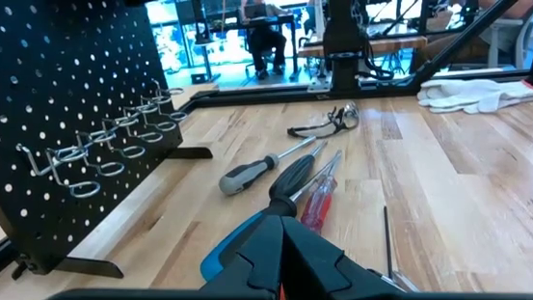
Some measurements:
Along where the gripper points, the separation between its tips and the peg board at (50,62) is 0.220 m.
To line the gripper up with the peg board, it should move 0.205 m left and 0.058 m up.
The fingertips would come level with the handle at (239,178) after a forward move of 0.291 m.
The camera sees the red-handled screwdriver at (320,199) at a depth of 0.371 m.
The red-handled screwdriver at (320,199) lies to the gripper's right.
The sideways correction needed to align the end effector with the handle at (239,178) is 0.027 m left.
